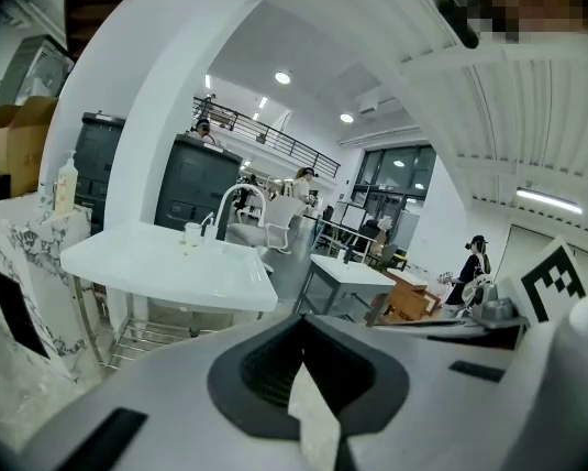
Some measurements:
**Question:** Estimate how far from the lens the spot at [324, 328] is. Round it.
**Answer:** 0.1 m

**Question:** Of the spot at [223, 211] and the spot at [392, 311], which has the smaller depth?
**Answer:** the spot at [223, 211]

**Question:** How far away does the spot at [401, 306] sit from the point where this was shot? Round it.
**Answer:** 1.6 m

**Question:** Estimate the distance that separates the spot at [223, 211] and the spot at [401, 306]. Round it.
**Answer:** 2.1 m

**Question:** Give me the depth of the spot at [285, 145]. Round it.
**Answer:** 6.0 m

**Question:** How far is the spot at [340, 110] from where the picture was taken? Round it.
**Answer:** 5.2 m

